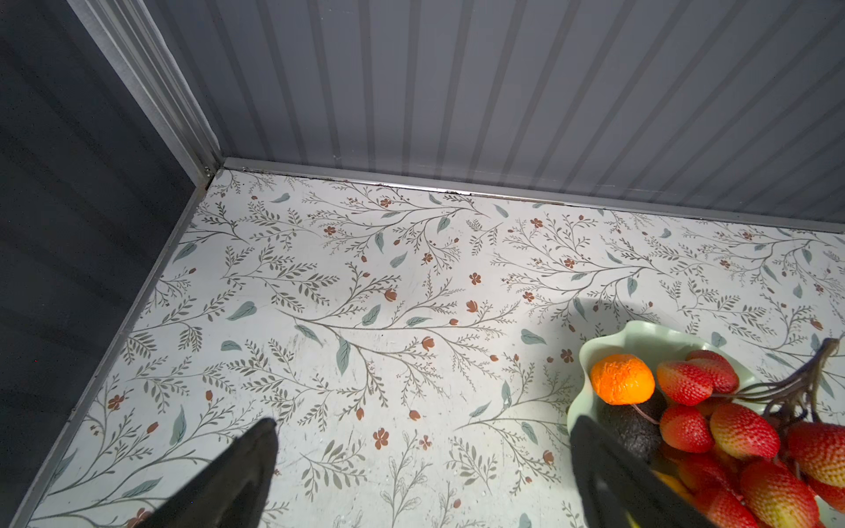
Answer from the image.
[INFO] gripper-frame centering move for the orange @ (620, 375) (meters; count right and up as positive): [+0.192, -0.129]
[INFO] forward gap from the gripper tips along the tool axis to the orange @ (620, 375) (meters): 0.145
